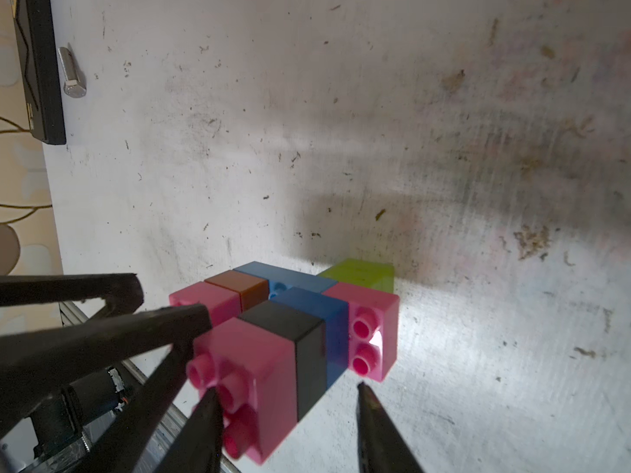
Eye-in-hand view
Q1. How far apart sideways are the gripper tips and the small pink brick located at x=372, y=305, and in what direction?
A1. It comes to 3.4 centimeters to the right.

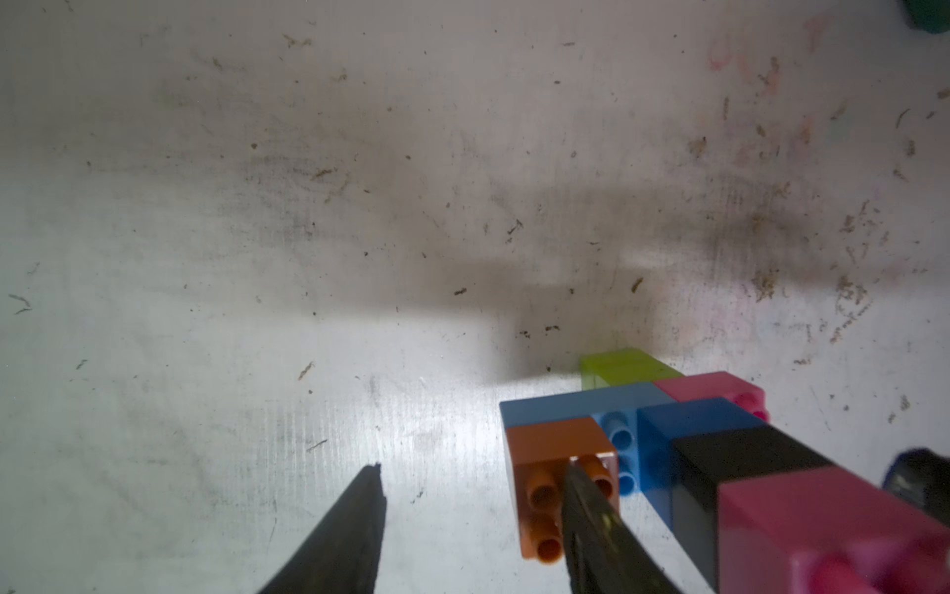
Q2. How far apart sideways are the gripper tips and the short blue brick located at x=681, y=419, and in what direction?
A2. It comes to 6.8 centimeters to the right.

